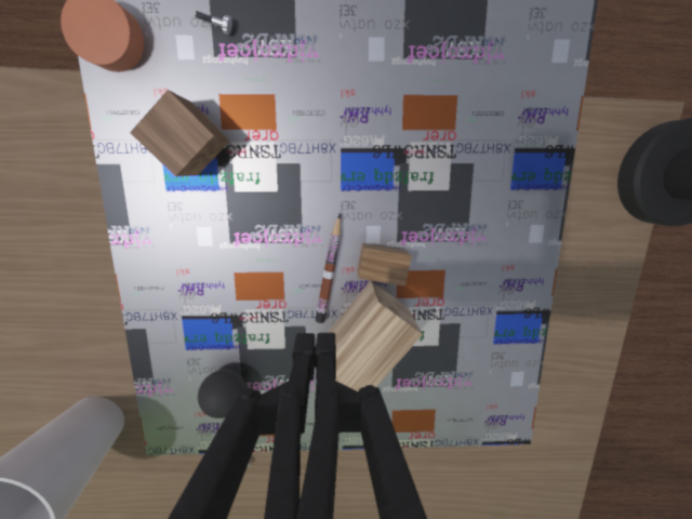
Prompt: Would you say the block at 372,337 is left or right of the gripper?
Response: right

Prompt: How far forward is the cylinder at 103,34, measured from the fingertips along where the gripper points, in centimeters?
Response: 13.9

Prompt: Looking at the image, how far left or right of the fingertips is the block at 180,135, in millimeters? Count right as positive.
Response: -101

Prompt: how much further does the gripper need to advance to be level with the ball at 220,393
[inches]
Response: 4.3

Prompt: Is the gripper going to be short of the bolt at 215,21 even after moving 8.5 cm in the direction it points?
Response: Yep

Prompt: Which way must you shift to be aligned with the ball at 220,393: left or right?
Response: left

